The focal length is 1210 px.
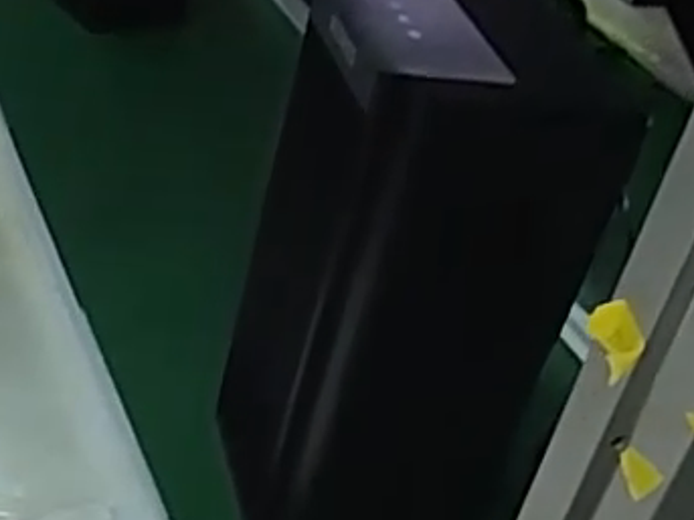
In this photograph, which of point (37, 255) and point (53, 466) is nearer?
point (53, 466)

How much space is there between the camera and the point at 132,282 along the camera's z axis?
1.25m

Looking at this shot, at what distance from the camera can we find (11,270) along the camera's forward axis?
995mm

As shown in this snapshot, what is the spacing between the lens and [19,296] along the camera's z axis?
0.97 meters

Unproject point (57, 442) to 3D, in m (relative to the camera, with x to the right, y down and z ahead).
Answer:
(-0.204, 0.129, 0.839)

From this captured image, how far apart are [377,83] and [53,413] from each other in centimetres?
38.3

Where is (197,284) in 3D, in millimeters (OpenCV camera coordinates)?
(-154, 25, 1233)

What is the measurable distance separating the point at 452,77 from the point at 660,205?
33.8cm

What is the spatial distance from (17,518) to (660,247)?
1.834 feet

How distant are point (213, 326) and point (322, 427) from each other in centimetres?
48.8

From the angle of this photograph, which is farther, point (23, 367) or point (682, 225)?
point (23, 367)

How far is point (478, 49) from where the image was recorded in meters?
0.65

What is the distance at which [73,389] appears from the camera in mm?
898

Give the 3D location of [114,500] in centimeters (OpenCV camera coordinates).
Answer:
(-15.5, 16.0, 79.3)

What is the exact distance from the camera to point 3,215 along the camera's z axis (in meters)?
1.04

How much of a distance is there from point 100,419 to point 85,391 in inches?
1.34

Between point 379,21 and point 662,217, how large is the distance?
401 mm

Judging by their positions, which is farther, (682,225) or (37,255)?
(37,255)

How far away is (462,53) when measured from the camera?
644 mm

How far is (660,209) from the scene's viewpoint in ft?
0.96

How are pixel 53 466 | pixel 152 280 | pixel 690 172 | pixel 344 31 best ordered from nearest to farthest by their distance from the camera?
pixel 690 172
pixel 344 31
pixel 53 466
pixel 152 280

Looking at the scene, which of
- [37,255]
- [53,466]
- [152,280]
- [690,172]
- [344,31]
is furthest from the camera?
[152,280]

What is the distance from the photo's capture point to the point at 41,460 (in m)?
0.82
